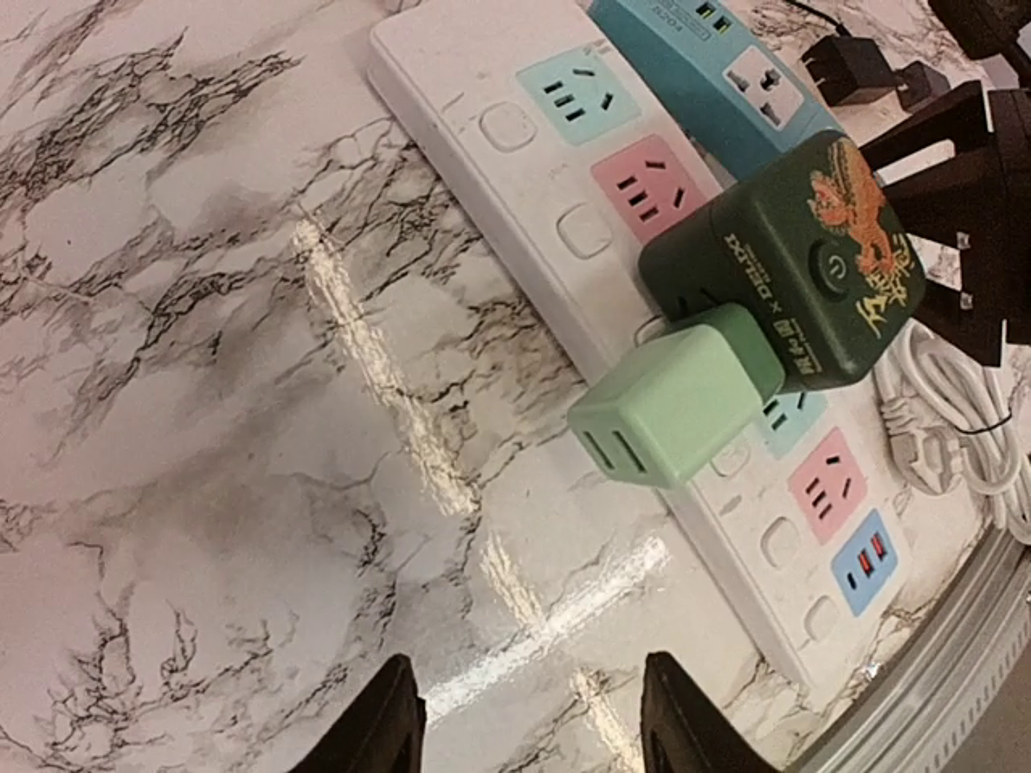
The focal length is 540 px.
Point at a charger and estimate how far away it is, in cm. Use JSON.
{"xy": [679, 398], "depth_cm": 11.7}
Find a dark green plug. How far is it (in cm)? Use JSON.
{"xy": [803, 245], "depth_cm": 11.1}
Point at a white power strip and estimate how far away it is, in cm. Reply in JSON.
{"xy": [556, 148], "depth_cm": 16.1}
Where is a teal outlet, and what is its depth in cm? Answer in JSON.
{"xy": [574, 87], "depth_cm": 16.4}
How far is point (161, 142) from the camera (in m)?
0.156
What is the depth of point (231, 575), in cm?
15.5
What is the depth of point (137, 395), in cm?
15.0
